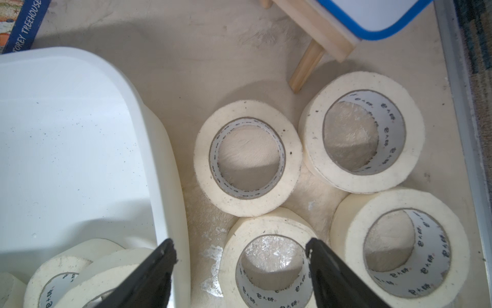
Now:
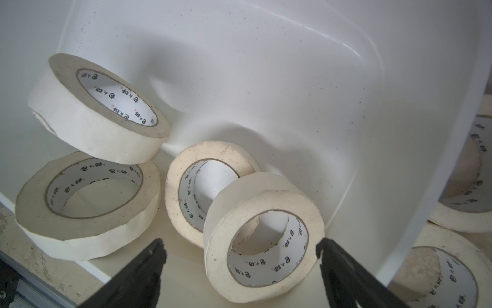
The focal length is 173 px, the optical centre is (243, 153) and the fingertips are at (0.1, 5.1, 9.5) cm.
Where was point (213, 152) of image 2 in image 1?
[52, 270]
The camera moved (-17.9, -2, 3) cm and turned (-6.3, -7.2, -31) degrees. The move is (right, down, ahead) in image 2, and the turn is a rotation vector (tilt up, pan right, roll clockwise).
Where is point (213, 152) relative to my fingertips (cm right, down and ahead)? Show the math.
In image 1: (52, 270)
Lens distortion: small
With the camera's turn undone = (52, 270) rotated by (6.3, 7.2, 31) degrees = (77, 143)
Disparity in x = 77 - 213 = -136 px
Pixels from centre = 77 - 243 = -166 px
Depth = (focal length * move right - pixels from centre * move ahead) / disparity = (173 * (-17.9) - (-166) * 3) / (-136) = (-3096.7 - (-498)) / (-136) = -2598.7 / (-136) = 19.1 cm
Right of the camera = (x - centre x) * depth / focal length = (213 - 243) * 19.1 / 173 = -3.3 cm
Down from the camera = (y - centre y) * depth / focal length = (152 - 153) * 19.1 / 173 = -0.1 cm
Offset = (right, down, depth) - fingertips = (-3.3, -0.1, 19.1) - (0.1, 5.1, 9.5) = (-3.4, -5.2, 9.6) cm
Is that point where the fingertips would close? no
